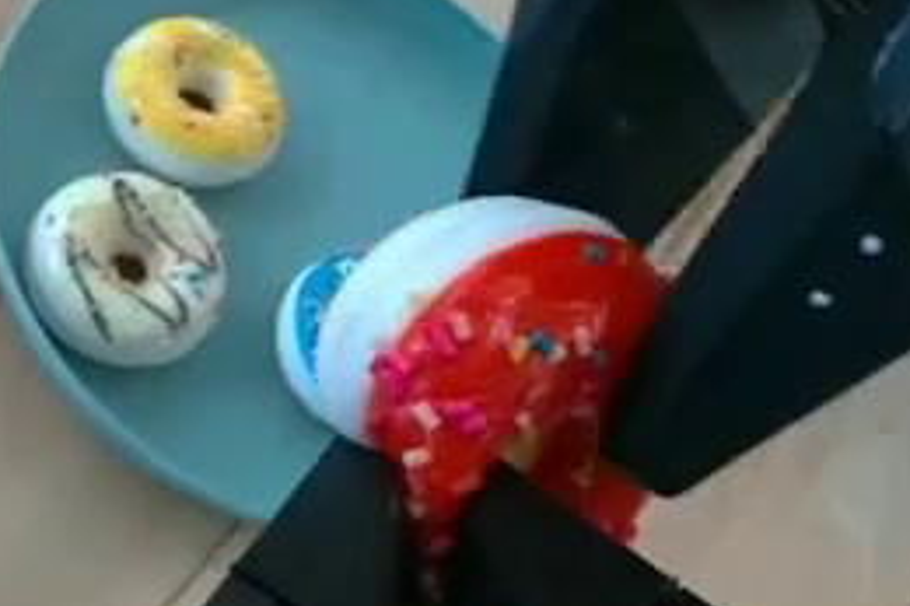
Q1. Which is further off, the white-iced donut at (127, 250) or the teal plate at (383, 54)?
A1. teal plate

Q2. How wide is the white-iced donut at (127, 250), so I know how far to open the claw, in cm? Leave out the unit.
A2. 4.7

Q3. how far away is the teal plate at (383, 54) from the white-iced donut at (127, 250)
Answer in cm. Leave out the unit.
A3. 12.3

